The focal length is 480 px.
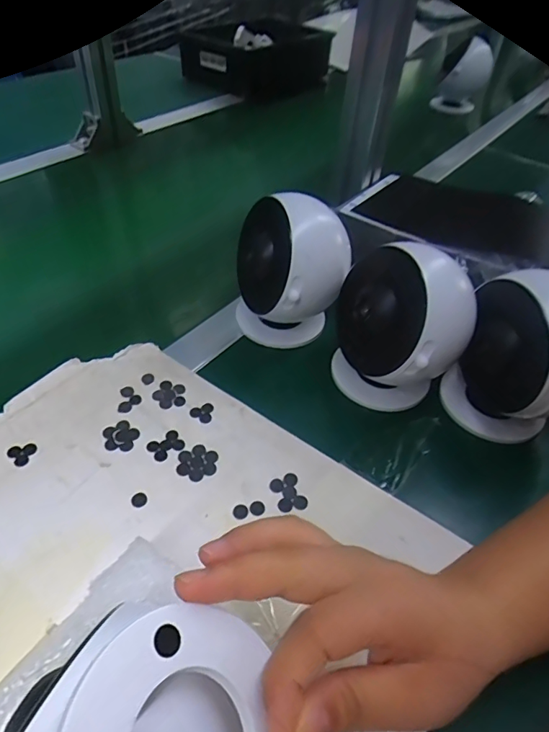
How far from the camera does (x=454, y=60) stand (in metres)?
1.021

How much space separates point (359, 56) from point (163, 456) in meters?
0.412

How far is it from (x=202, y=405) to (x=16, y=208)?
102.2 centimetres

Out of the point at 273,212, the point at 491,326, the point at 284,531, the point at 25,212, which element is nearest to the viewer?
the point at 284,531

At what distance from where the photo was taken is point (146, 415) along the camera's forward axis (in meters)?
0.379

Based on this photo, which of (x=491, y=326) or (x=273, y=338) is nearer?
(x=491, y=326)

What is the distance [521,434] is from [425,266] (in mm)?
160

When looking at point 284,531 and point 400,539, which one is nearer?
point 284,531

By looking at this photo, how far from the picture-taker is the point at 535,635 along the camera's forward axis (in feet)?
0.753

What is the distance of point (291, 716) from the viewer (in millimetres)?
164

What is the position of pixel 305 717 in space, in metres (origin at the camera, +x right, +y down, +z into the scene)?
(0.011, 0.121, 0.165)

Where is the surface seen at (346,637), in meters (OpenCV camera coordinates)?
(0.026, 0.097, 0.171)

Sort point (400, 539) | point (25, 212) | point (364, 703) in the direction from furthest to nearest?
point (25, 212) > point (400, 539) > point (364, 703)

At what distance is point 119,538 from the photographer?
310 millimetres

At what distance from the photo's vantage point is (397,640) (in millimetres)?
179

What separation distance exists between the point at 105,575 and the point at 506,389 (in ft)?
0.961

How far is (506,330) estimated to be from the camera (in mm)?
347

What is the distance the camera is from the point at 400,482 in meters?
0.354

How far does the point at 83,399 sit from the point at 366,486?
230 millimetres

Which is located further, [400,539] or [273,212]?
[273,212]

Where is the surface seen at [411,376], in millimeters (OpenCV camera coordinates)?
(100, 8, 353)

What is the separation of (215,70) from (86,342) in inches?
25.07

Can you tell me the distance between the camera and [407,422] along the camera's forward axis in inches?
15.67
